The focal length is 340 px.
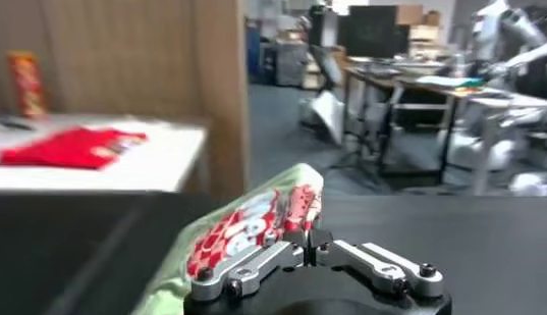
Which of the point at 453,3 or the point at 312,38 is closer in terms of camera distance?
the point at 312,38

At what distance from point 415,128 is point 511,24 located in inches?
67.37

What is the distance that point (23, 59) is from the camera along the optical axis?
1.084 m

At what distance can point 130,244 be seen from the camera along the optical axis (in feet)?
1.648

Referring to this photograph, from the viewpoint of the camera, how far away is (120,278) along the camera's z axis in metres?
0.436

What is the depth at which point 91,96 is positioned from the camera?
1.328 m

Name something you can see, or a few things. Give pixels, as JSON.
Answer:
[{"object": "dotted fabric", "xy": [256, 220]}]

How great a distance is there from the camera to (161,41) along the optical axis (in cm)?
132.0

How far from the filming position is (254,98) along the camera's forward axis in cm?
536.4

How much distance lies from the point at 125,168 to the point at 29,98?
0.623m

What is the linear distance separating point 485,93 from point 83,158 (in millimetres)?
1782

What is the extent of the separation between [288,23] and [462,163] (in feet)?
18.576

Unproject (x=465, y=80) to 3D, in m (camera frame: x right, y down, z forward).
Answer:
(1.078, -0.435, 1.809)

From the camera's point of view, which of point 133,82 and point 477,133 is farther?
point 477,133

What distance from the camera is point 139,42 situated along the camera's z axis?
130.1 centimetres

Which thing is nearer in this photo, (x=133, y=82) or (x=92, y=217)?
(x=92, y=217)

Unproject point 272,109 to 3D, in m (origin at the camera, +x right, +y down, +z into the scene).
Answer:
(-0.006, -0.674, 4.732)

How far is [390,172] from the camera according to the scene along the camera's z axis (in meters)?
2.566
